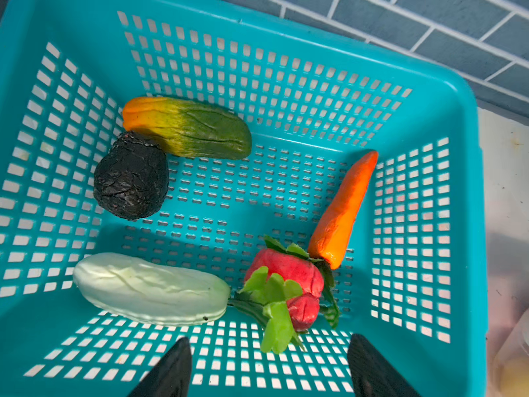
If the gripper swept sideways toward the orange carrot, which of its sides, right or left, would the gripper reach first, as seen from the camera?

left

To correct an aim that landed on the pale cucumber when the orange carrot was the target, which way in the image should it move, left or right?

right

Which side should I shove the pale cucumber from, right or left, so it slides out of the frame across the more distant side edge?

left

